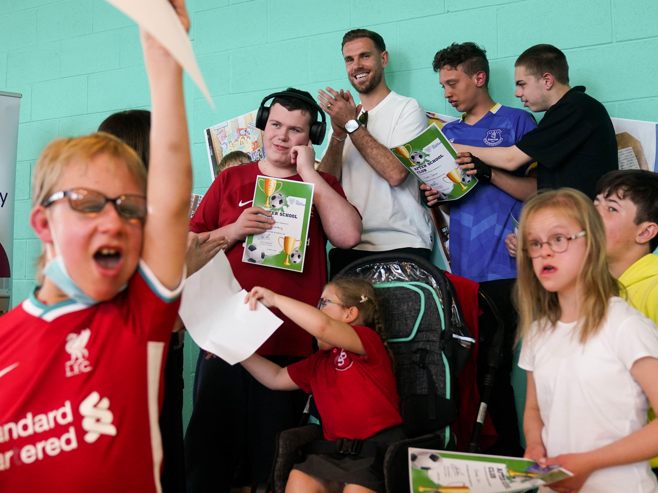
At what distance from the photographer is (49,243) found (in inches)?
31.2

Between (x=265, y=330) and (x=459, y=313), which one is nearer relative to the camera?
(x=265, y=330)

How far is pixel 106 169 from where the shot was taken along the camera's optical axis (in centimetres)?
80

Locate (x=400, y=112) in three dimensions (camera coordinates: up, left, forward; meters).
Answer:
(0.59, -0.32, 2.57)

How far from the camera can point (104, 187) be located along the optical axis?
2.59ft

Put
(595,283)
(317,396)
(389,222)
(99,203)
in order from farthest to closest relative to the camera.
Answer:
(389,222)
(317,396)
(595,283)
(99,203)

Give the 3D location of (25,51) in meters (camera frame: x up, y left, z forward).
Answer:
(1.26, 1.96, 3.74)

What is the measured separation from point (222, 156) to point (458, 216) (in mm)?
1358

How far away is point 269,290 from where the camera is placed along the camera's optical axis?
1.68m

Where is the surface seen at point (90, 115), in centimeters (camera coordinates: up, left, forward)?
(80, 146, 354)

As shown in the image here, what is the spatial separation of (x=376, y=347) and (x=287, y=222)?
0.51 m

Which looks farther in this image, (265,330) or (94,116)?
(94,116)

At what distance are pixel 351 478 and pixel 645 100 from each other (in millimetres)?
1949

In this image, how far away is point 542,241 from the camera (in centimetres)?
134

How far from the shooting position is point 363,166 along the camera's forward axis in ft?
8.46

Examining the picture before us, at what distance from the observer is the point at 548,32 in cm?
256

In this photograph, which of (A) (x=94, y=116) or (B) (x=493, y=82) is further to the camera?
(A) (x=94, y=116)

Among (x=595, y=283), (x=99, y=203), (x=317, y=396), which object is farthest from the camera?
(x=317, y=396)

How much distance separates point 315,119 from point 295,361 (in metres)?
0.87

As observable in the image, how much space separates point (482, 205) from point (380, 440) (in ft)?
3.92

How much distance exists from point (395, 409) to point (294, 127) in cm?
102

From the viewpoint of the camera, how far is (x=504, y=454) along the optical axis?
2.34 m

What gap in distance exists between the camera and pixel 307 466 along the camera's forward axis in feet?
5.29
